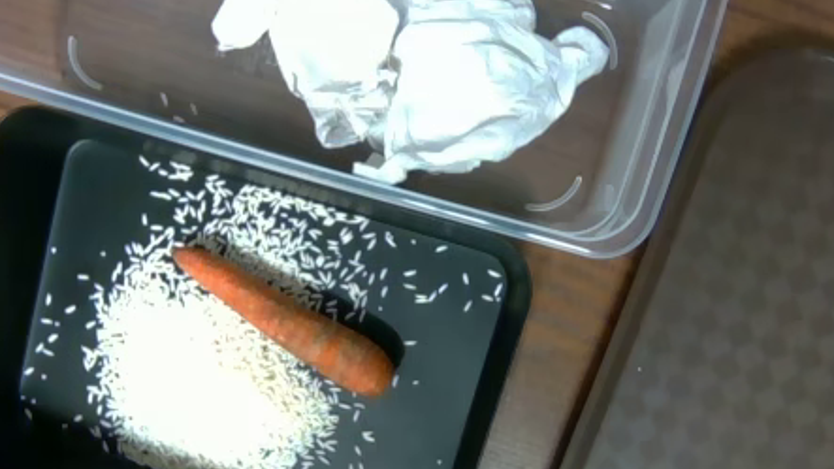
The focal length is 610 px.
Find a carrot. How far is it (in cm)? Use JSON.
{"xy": [326, 345], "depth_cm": 30.0}
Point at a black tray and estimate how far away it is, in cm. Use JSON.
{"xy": [66, 183], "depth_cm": 33.3}
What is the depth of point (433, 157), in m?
0.29
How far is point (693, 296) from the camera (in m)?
0.31
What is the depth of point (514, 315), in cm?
31.1
